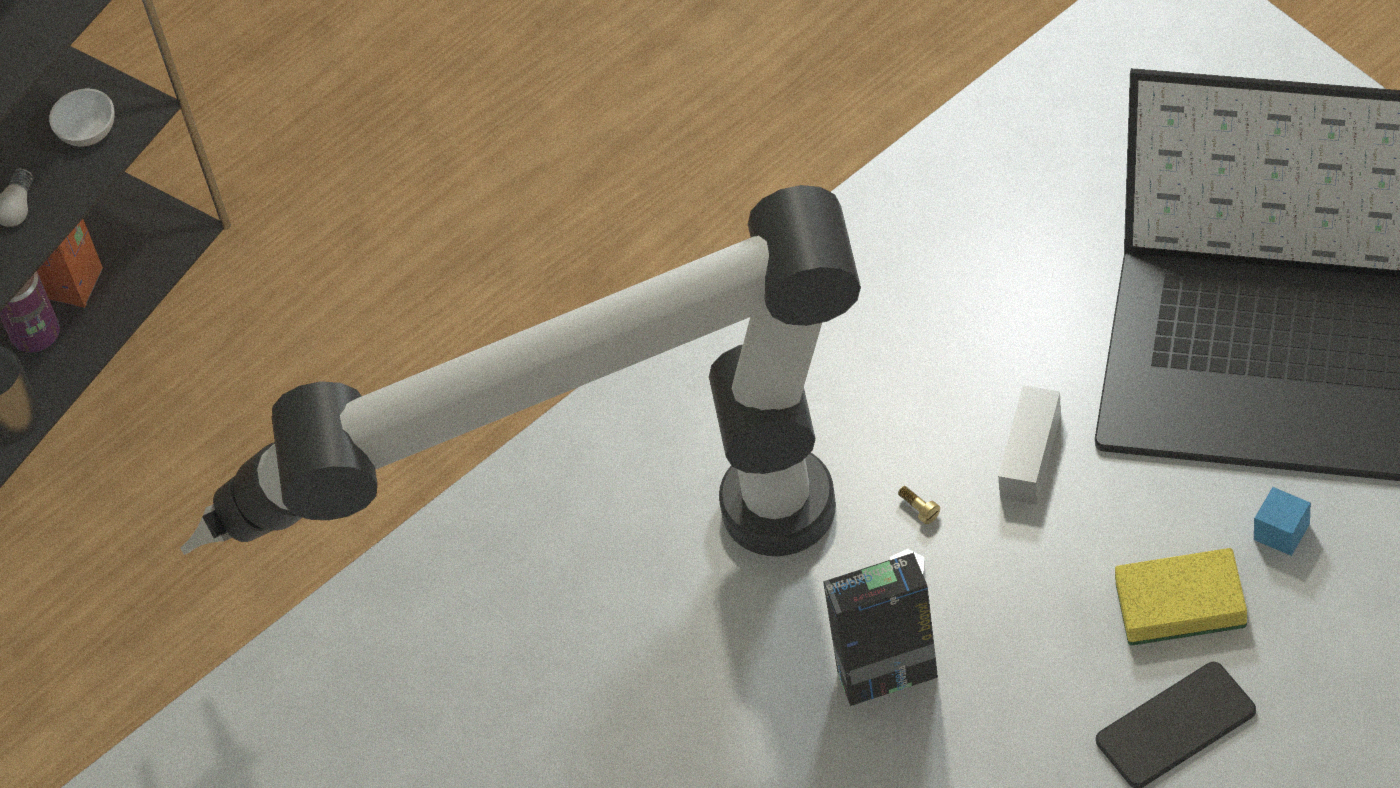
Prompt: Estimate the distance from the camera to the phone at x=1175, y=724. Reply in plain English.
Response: Estimated at 3.60 meters.

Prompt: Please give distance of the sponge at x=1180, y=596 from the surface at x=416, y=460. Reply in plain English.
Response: About 1.47 meters, straight-line.

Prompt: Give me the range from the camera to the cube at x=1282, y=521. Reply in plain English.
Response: 3.67 meters.

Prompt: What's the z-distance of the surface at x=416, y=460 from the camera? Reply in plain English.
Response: Depth: 4.88 meters.

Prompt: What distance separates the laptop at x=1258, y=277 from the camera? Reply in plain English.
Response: 3.86 meters, roughly.

